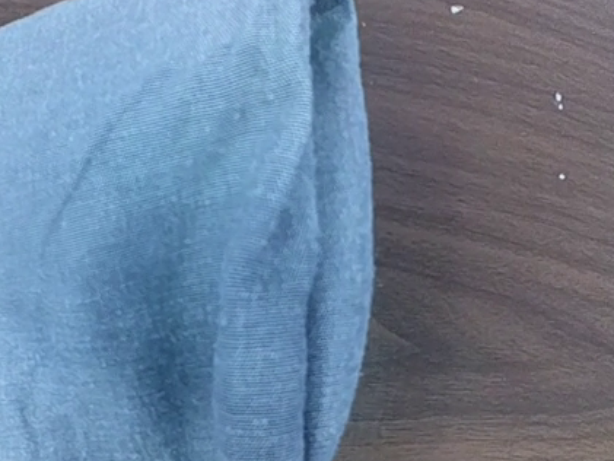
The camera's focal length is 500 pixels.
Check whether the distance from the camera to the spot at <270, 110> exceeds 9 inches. nope
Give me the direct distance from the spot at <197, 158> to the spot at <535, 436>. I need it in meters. about 0.15 meters
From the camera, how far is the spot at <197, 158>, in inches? about 4 inches
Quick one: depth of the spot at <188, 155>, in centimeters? about 11 centimeters
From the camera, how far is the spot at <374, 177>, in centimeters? about 17 centimeters
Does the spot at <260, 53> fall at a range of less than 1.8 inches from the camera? nope
